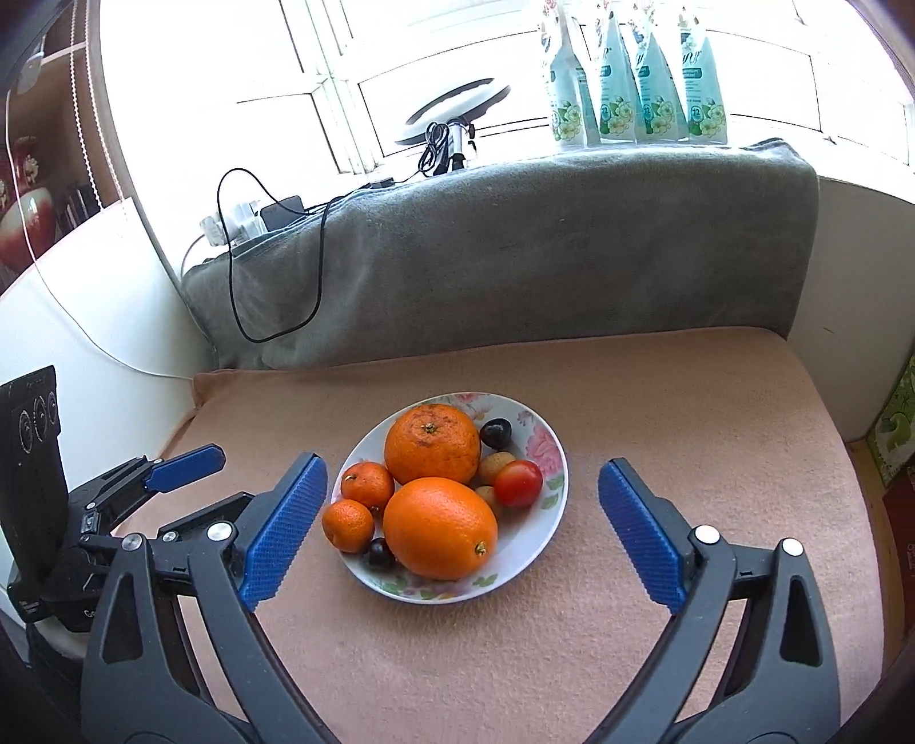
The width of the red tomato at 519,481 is 0.032 m.
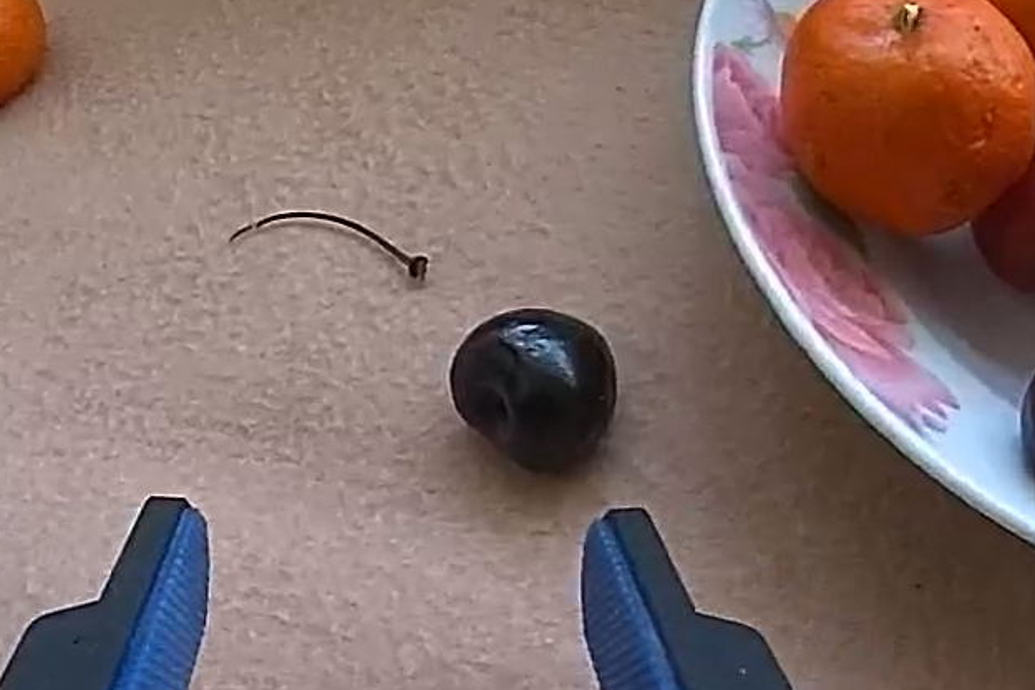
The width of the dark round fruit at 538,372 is 0.025 m.
